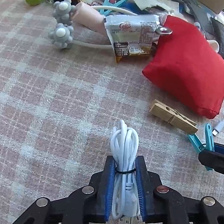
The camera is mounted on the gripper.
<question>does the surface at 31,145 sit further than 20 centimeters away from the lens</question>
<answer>no</answer>
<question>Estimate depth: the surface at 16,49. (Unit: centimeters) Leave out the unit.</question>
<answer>16.3</answer>
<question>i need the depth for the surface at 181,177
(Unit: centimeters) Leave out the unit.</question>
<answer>16.3</answer>
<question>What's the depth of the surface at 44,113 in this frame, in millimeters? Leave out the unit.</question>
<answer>152</answer>
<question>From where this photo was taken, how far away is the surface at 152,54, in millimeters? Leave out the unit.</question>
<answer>201</answer>
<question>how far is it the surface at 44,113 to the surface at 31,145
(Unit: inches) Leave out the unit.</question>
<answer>1.5</answer>
